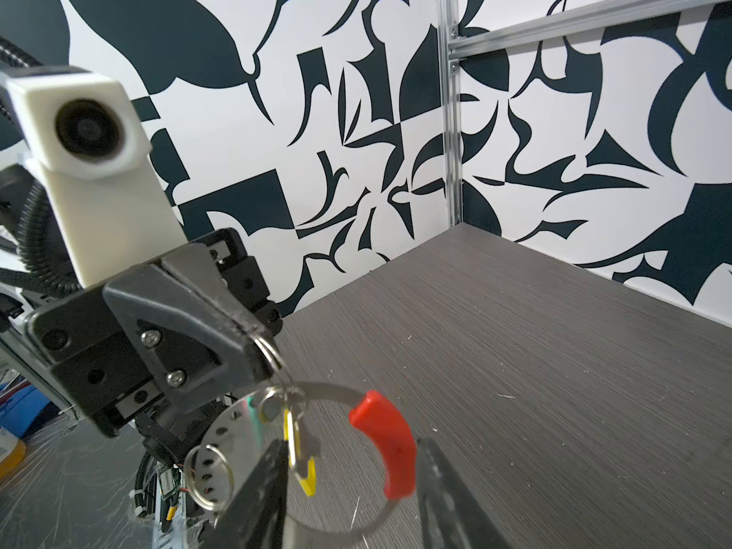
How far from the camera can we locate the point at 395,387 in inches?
20.05

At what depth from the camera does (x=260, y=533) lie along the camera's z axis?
64mm

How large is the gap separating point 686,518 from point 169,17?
909mm

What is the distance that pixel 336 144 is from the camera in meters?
0.71

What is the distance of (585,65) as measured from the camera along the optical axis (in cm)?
54.2

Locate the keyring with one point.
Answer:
[228,437]

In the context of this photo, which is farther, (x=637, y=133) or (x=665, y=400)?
(x=637, y=133)

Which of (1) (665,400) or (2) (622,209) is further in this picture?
(2) (622,209)

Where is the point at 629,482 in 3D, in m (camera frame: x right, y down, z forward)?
(0.294, 0.218, 0.354)

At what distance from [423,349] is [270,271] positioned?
40.4cm

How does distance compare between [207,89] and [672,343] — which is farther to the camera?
[207,89]

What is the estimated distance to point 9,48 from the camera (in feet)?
0.45

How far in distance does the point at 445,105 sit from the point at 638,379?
0.68 meters

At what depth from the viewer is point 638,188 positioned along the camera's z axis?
546mm

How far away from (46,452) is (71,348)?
67.9cm

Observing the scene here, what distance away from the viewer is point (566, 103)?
1.934ft

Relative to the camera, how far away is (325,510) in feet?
1.26

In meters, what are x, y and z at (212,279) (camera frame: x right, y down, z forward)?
(-0.068, 0.002, 0.134)
